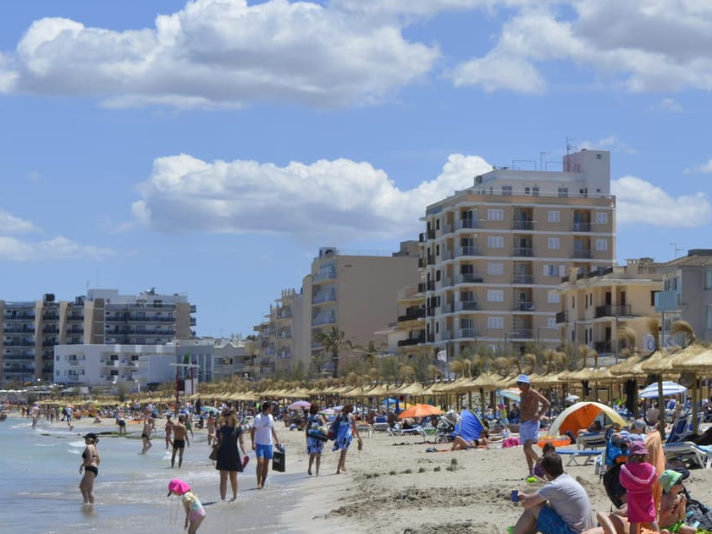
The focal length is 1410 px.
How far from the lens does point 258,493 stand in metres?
27.4

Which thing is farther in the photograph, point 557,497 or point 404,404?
point 404,404

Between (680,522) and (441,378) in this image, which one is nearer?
(680,522)

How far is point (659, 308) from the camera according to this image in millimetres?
73425

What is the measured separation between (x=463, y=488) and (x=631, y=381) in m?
15.1

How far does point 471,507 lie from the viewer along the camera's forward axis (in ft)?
60.9

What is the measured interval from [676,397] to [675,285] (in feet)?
96.1

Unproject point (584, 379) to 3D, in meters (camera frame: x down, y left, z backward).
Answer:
(3.50, -7.10, -43.50)

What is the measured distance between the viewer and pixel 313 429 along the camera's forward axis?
32.3 m

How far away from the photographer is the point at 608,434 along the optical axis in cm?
2482

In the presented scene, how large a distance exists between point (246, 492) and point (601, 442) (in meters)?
7.05

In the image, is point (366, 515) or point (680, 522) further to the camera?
point (366, 515)

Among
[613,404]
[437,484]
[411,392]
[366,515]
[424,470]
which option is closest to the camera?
[366,515]

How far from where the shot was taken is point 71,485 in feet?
113

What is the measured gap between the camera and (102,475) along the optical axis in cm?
4110

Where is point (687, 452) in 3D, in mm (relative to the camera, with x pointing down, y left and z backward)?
(2915, -5213, -21943)

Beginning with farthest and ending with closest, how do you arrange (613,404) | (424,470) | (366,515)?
(613,404), (424,470), (366,515)

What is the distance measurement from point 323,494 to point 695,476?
818 cm

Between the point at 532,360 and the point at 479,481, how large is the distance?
115 ft

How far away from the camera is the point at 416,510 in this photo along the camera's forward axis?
19.3 meters

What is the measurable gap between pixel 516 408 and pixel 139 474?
16083 millimetres

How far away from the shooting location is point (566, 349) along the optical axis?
230 ft

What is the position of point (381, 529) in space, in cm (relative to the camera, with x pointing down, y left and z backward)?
(325, -32, -1744)
